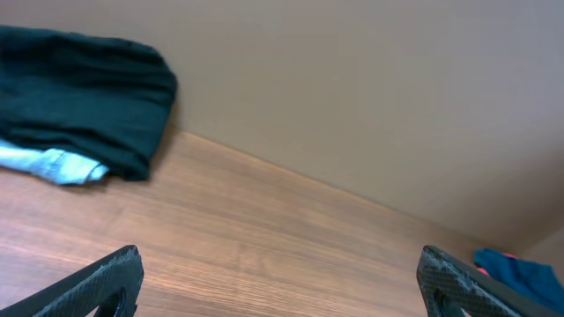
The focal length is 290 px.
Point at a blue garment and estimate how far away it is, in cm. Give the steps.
Position in the image: (62, 166)
Edges: (47, 180), (55, 148)
Apparent span = √((55 - 47)² + (180 - 148)²) = 33 px
Actual span ≈ 4.0 cm
Distance from the camera = focal length · actual span / apparent span = 290 · 4.0 / 33 = 35.2 cm
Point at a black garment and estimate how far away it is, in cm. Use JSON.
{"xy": [89, 84], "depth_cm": 46.0}
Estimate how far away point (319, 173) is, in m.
0.694
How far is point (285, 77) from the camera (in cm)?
56.9
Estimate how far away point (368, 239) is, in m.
0.582
